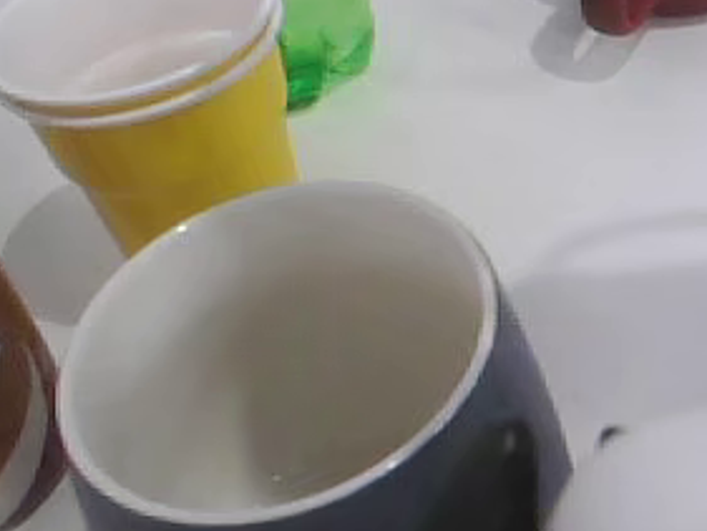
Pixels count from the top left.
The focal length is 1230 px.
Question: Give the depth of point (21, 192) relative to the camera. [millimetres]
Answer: 415

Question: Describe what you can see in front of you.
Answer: A dark bluish-grey mug with a pale interior fills much of the view, on a white surface. Behind it is a yellow cup with a white rim and inside, next to something green and translucent. Part of a brown object shows at the left edge, a red object is at the top right, and something white with a small dark spot is at the bottom right.

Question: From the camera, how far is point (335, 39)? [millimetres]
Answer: 412

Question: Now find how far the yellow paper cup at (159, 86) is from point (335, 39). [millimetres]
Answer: 129

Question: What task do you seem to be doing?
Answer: Possibly reaching for or handling the mug

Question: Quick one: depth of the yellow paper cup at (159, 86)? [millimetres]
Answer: 293

